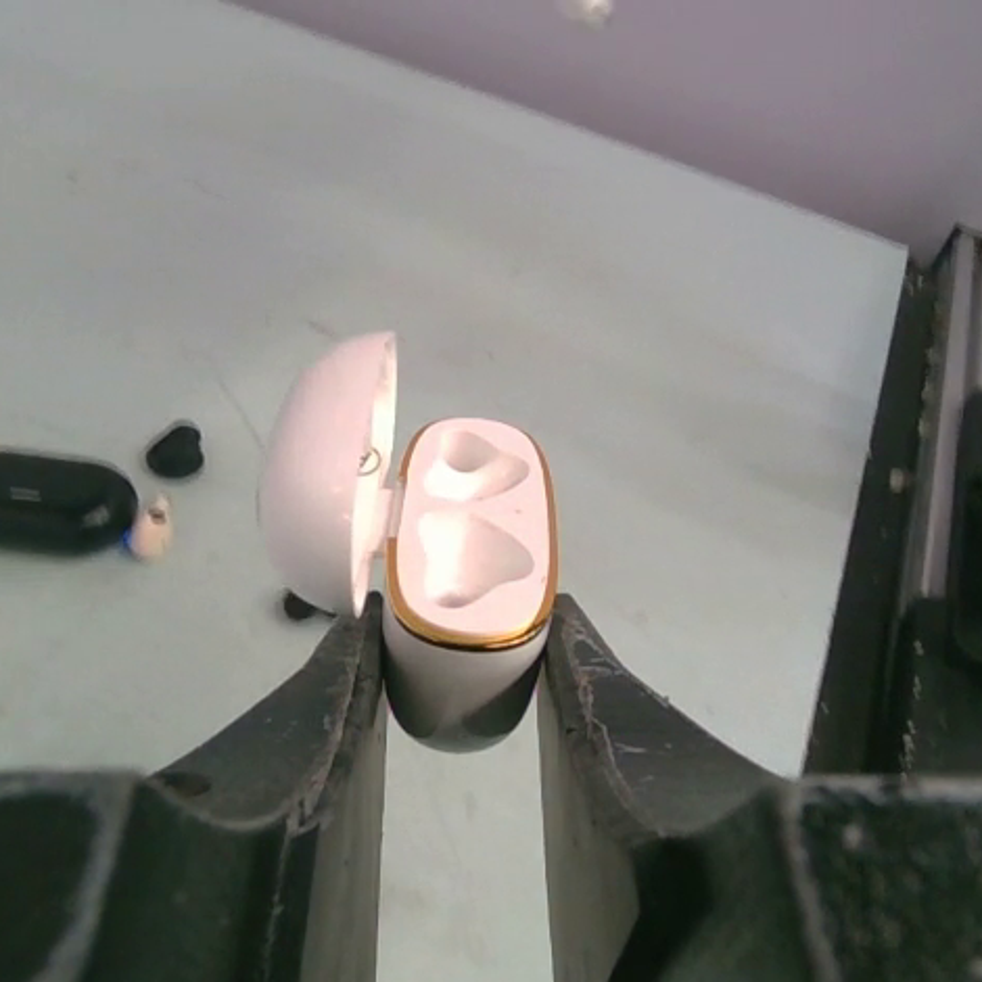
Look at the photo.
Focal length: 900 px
- How much is the width of the hinged lid at (324, 464)?
A: 1.6 cm
B: 2.9 cm
- A
- At what distance from the camera does the charging case at (454, 512) appear?
A: 8.7 cm
B: 12.6 cm
C: 18.3 cm
- B
- Let me know the depth of the hinged lid at (324, 464).
A: 10.8 cm
B: 22.2 cm
- A
- Kindly provide the distance between the hinged lid at (324, 464) and the charging case at (454, 512).
A: 2.4 cm
B: 4.1 cm
- A
